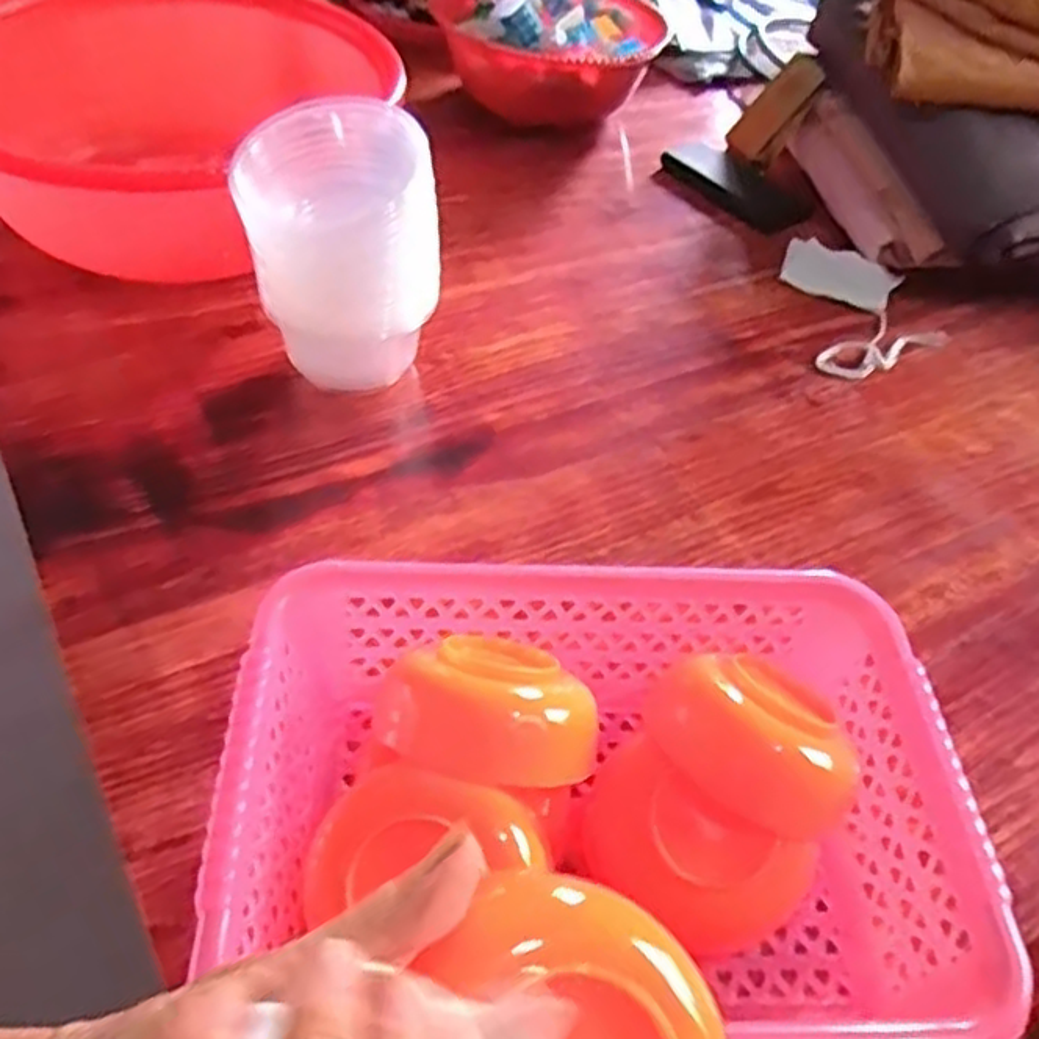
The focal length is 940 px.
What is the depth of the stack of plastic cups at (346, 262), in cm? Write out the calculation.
Edges: (337, 97), (339, 391)
True size across the line of sight: about 19.2 cm
Size in the image = sqrt((339 - 337)^2 + (391 - 97)^2) = 294 px
Depth = focal length * true size / size in the image = 940 * 19.2 / 294 = 61.4 cm
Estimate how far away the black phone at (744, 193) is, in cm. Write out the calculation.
Edges: (674, 147), (796, 224)
True size across the line of sight: about 14.1 cm
Size in the image = sqrt((796 - 674)^2 + (224 - 147)^2) = 144 px
Depth = focal length * true size / size in the image = 940 * 14.1 / 144 = 92.0 cm
